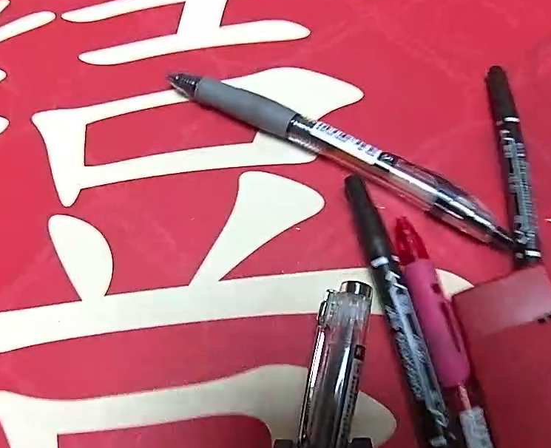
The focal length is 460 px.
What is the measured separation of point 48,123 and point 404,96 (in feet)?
0.476

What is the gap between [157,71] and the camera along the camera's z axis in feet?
0.596

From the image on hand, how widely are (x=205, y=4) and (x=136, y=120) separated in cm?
7.4

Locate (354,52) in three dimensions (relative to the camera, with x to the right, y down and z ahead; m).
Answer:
(0.031, -0.075, 0.184)

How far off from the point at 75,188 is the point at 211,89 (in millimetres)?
61

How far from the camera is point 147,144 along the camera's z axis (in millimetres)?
166

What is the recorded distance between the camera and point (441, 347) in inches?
4.87

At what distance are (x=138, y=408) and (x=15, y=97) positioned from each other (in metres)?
0.152

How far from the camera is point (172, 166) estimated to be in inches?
6.36

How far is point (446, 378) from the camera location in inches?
4.74

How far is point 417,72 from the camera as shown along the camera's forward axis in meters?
0.181

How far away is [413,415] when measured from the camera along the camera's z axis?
0.409 ft

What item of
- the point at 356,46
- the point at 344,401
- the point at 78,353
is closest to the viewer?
the point at 344,401

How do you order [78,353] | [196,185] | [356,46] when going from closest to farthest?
[78,353] < [196,185] < [356,46]

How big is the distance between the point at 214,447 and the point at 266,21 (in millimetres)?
174

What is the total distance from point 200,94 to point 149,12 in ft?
0.236

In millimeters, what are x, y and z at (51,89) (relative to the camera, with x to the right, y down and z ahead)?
(-100, -66, 182)

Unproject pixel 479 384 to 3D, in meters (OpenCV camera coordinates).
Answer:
(0.060, 0.045, 0.118)

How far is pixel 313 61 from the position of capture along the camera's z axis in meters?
0.182

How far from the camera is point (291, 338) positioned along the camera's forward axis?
0.135 m

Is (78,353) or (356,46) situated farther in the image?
(356,46)

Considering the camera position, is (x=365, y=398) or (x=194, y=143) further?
(x=194, y=143)

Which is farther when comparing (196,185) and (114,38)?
(114,38)
